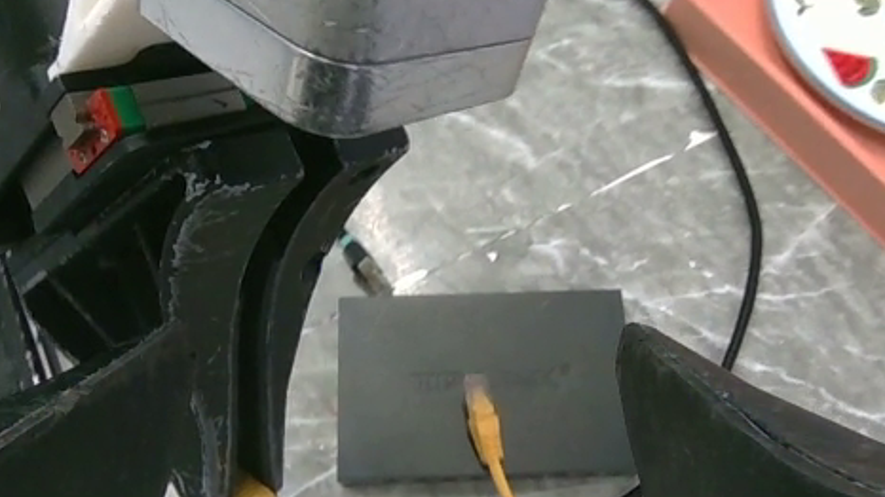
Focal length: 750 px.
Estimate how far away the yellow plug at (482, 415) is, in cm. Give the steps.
Actual size ≈ 4.6 cm
Edges: (478, 377), (488, 465)
Size in pixels = √((488 - 478)² + (465 - 377)²) = 89 px
Depth = focal length · actual size / size in pixels = 750 · 4.6 / 89 = 38.8 cm
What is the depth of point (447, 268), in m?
0.453
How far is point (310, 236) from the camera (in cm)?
16.6
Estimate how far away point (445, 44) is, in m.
0.092
